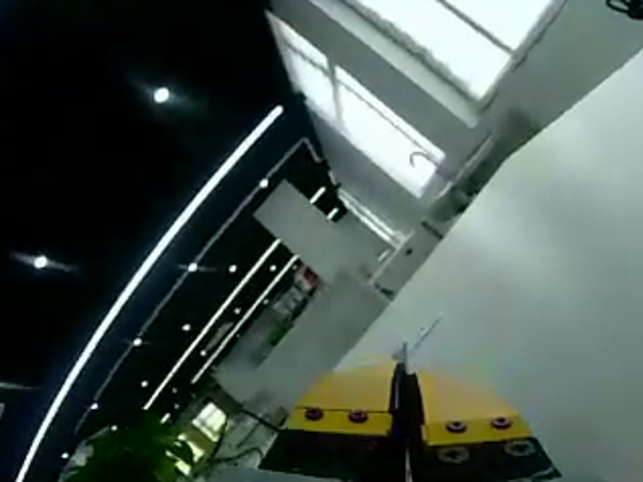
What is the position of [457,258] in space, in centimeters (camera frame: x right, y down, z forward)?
(21.9, 3.1, 67.8)

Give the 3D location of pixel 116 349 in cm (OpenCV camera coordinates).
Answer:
(-247.7, 134.8, 461.0)

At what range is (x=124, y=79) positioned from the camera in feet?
9.028

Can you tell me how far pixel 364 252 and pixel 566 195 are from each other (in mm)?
5003

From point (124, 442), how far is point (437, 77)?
81.55 inches

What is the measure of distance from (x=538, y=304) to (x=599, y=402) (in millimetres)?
135

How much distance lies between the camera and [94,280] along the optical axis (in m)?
3.770

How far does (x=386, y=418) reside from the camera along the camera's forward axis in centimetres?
8.9

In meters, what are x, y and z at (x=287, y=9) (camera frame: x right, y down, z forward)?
(-0.297, -1.523, 2.591)

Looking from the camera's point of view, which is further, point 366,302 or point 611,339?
point 366,302

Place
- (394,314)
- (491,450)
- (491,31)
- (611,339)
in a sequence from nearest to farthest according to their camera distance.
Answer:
(491,450)
(611,339)
(394,314)
(491,31)

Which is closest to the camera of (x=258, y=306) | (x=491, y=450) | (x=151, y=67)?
(x=491, y=450)

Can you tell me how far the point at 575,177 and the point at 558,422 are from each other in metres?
0.296

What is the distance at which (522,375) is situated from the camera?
0.215m

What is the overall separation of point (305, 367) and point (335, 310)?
0.636ft

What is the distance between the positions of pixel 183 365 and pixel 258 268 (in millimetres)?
1739

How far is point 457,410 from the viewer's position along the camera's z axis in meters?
0.090

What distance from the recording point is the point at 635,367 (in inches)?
4.93

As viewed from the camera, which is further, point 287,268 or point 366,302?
point 287,268

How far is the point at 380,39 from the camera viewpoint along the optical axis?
2105 mm

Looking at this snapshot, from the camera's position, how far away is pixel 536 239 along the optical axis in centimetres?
36.0

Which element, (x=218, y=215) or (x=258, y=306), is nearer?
(x=218, y=215)

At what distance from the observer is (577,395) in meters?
0.152
